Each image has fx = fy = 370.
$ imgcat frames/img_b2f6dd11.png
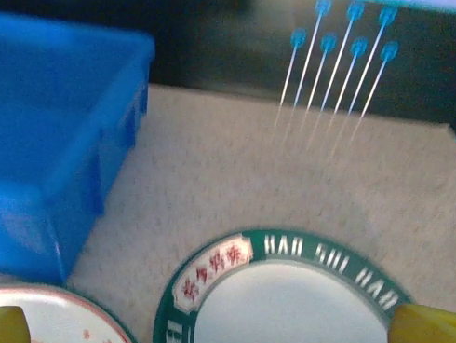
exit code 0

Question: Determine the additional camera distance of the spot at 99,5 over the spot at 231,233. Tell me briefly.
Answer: Approximately 129 millimeters.

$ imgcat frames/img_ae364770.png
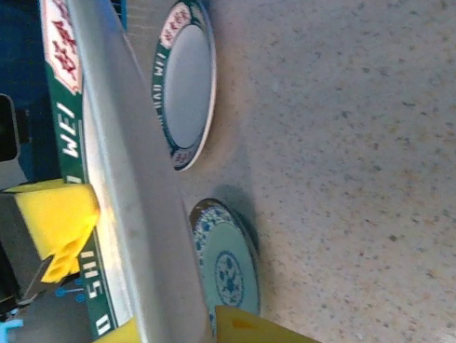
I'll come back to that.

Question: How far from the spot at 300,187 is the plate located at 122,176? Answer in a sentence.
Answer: My estimate is 207 millimeters.

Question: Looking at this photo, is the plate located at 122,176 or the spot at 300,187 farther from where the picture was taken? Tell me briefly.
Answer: Looks like the spot at 300,187.

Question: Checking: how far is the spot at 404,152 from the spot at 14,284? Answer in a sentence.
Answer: It comes to 214 millimeters.

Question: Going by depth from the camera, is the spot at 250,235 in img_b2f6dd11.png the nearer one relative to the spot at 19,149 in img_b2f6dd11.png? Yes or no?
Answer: yes

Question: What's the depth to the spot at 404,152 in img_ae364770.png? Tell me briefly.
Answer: About 184 millimeters from the camera.

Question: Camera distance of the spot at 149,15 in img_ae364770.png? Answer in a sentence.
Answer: Its depth is about 538 millimeters.

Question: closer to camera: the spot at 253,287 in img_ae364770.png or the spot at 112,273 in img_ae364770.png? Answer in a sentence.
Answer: The spot at 112,273 in img_ae364770.png is nearer the lens.

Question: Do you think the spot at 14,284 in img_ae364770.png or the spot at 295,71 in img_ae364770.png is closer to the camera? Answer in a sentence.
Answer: The spot at 14,284 in img_ae364770.png is nearer.

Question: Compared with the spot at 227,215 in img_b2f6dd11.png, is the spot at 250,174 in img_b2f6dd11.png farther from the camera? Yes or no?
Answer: yes

